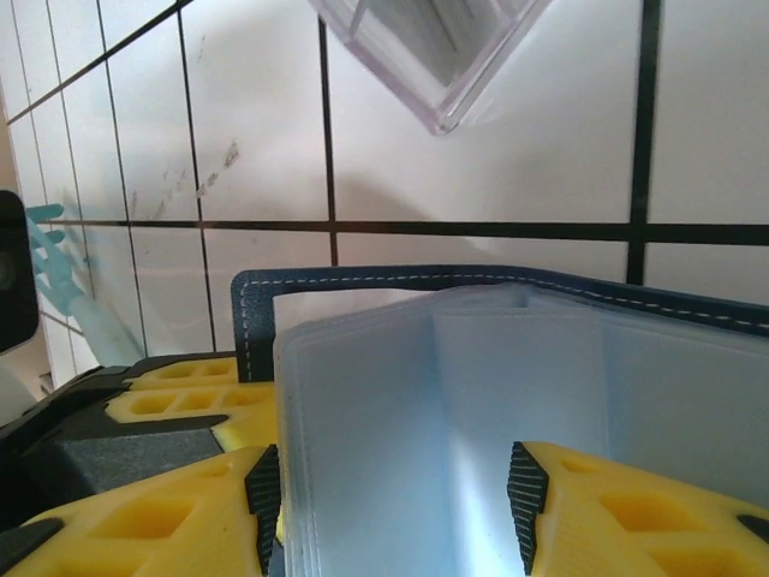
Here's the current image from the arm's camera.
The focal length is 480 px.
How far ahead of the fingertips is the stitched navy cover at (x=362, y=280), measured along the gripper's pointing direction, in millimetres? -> 45 millimetres.
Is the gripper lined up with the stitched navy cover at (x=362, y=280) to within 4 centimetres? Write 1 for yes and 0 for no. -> 1
